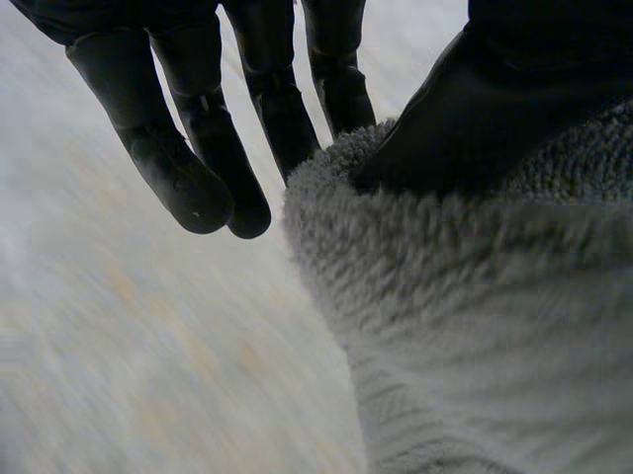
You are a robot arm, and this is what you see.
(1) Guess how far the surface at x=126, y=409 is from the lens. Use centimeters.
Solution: 49.4
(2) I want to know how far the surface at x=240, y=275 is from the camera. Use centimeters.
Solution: 56.3
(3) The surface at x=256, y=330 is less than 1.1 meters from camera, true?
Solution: yes
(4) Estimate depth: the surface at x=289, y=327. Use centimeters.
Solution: 54.0
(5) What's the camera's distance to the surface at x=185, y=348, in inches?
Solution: 20.6
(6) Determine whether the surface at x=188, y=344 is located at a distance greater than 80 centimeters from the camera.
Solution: no
